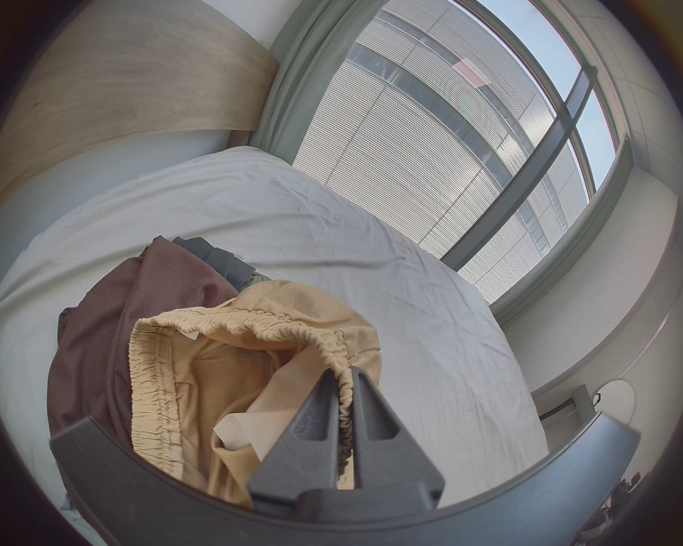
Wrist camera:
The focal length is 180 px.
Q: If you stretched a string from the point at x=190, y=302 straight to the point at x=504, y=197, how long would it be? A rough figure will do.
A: About 67 inches.
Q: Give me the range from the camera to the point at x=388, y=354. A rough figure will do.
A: Its depth is about 14 inches.
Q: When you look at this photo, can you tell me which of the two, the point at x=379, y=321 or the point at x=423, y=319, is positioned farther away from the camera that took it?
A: That's the point at x=423, y=319.
